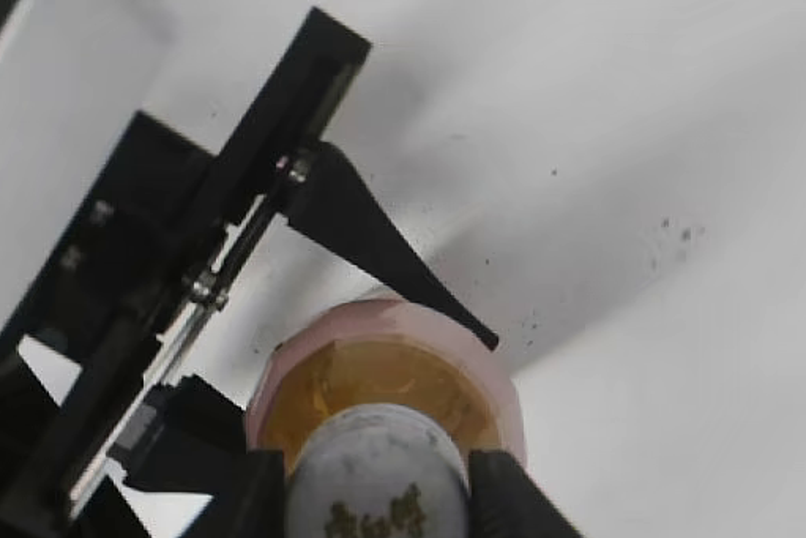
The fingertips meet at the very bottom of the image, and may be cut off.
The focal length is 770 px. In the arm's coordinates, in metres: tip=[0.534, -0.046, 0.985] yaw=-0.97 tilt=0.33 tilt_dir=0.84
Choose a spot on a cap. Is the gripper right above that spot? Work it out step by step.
Cap: at (374, 524)
Spot straight below the gripper: (379, 511)
Gap right in the picture ≈ 0.000 m
Gap up in the picture ≈ 0.002 m
Picture right, in the arm's axes = (cos(yaw), sin(yaw)) = (cos(-0.97), sin(-0.97)) = (0.565, -0.825)
Picture up, in the arm's axes = (-sin(yaw), cos(yaw)) = (0.825, 0.565)
Move = gap right × picture right + gap up × picture up = 0.000 × (0.565, -0.825) + 0.002 × (0.825, 0.565) = (0.002, 0.001) m
New position = tip + move = (0.534, -0.046) + (0.002, 0.001) = (0.536, -0.045) m
Length of the move = √(0.002² + 0.001²) = 0.002 m
Lined up (within 0.02 m)? 0.002 < 0.02, so yes
